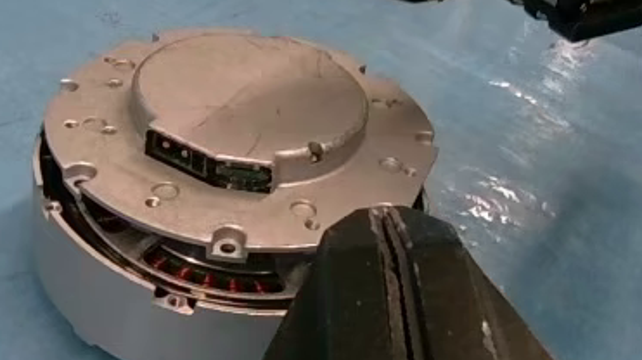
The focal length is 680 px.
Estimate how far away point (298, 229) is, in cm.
12.5
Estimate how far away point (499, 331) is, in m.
0.07
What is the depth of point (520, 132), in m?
0.29
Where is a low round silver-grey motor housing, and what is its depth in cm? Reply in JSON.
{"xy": [199, 158], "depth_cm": 13.4}
